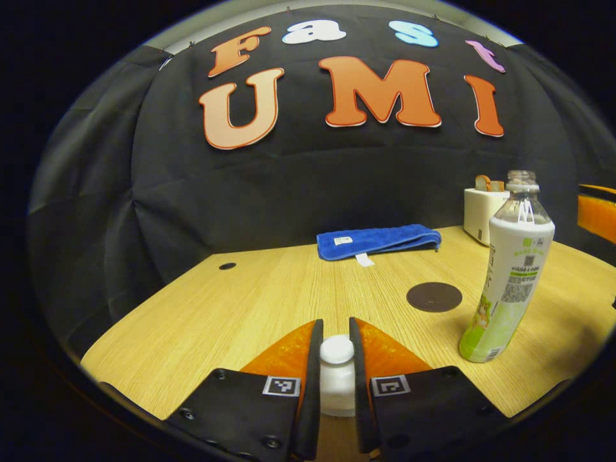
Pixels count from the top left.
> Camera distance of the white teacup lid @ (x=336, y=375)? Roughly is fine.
0.08 m
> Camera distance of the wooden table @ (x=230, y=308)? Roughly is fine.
0.36 m
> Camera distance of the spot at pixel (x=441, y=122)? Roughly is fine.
0.46 m
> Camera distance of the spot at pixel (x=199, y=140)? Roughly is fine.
0.59 m
